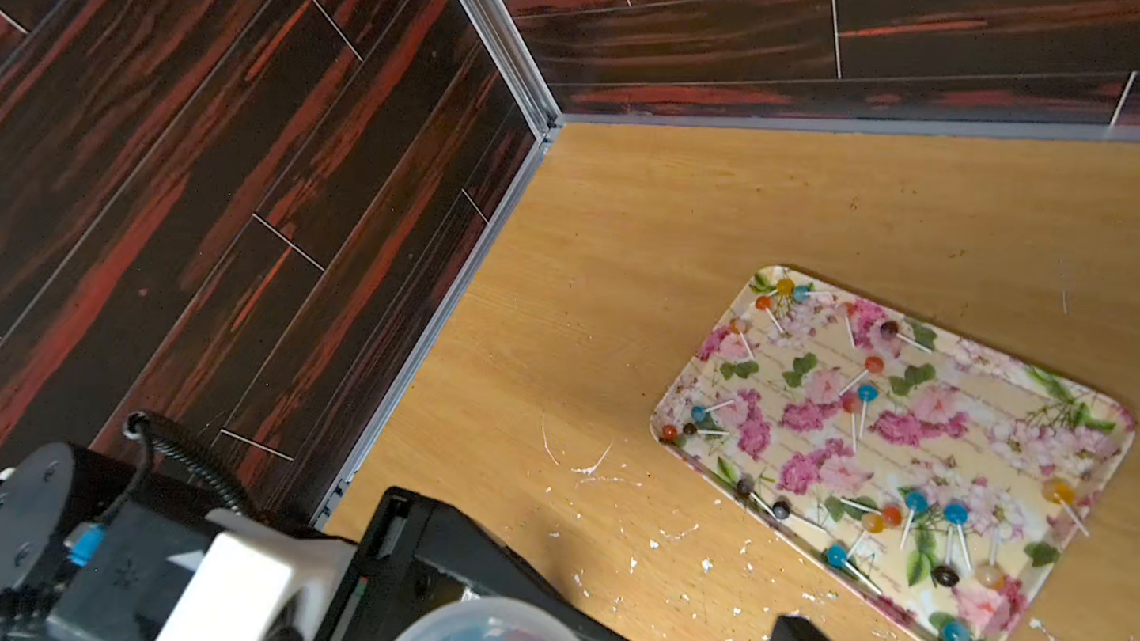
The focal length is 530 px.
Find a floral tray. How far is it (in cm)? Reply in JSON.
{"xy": [1107, 412], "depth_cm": 38.1}
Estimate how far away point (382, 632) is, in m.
0.171
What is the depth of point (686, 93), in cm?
71.1
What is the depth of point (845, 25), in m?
0.529
